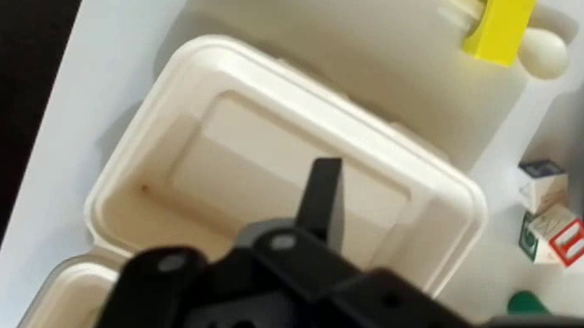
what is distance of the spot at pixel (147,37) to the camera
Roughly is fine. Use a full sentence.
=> The spot at pixel (147,37) sits 0.42 m from the camera.
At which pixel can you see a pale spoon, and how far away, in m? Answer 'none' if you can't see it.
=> (543,54), 0.44 m
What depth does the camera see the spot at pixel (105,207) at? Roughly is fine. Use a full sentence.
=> The z-distance from the camera to the spot at pixel (105,207) is 0.41 m.
